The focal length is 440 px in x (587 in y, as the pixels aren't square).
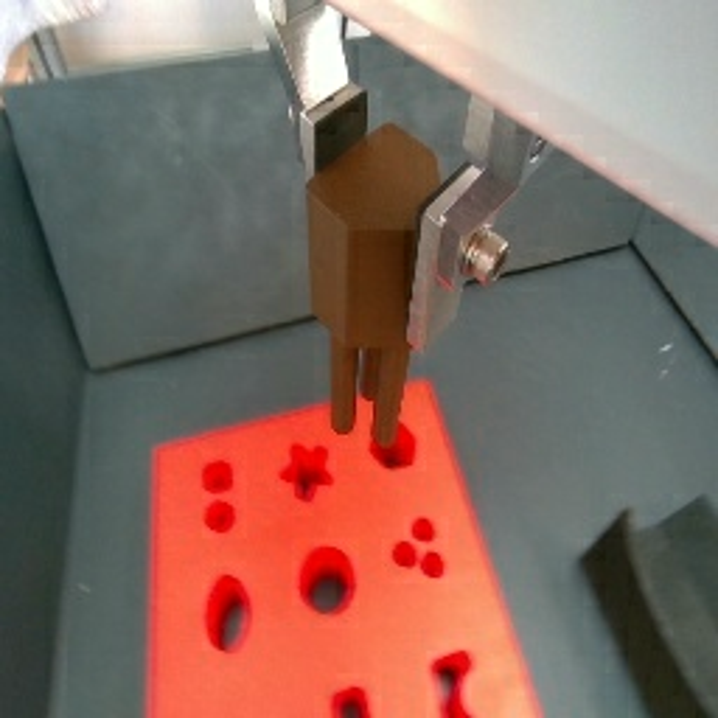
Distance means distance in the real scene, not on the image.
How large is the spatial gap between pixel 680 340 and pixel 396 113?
366 millimetres

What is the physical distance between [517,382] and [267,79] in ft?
1.124

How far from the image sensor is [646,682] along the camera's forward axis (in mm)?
308

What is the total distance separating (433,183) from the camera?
0.436 ft

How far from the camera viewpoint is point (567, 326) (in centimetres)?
49.0

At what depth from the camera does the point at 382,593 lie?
0.989ft

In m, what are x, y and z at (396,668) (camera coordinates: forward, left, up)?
(0.280, -0.030, -0.147)

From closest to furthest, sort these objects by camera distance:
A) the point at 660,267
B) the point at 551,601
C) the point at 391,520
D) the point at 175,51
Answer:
1. the point at 391,520
2. the point at 551,601
3. the point at 660,267
4. the point at 175,51

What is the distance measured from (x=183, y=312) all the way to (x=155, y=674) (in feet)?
0.859

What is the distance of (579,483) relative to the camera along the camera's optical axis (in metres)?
0.398

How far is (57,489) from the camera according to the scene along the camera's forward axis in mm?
364

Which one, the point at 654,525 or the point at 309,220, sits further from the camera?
the point at 654,525

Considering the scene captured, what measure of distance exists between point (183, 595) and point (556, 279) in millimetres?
470

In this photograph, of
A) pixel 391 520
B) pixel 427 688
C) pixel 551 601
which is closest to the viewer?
pixel 427 688

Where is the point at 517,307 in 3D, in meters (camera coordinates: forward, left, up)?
(0.503, -0.191, 0.047)

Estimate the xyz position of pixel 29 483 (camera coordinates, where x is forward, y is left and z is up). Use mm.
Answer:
(335, 248, -70)

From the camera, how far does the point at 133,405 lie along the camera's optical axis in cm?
42.9

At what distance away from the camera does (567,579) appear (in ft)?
1.172

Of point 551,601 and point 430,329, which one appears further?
point 551,601

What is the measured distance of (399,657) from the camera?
282 mm

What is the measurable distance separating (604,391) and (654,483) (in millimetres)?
81

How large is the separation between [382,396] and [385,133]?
73 mm

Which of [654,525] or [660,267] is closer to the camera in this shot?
[654,525]
